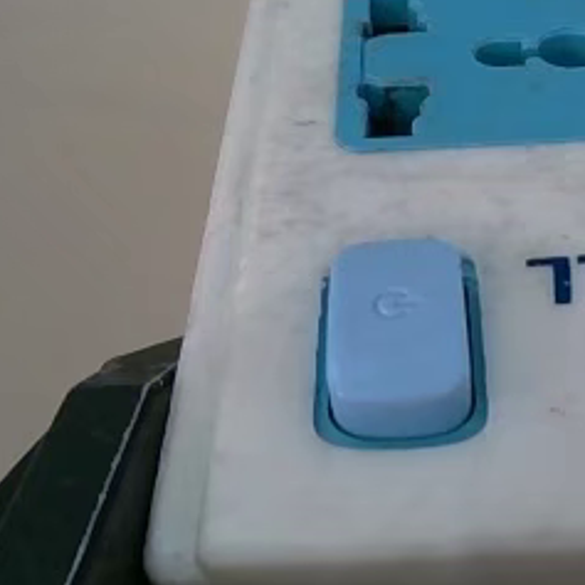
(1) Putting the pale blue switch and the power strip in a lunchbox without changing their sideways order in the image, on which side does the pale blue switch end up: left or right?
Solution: left
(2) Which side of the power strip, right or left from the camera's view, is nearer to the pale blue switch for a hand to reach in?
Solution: left
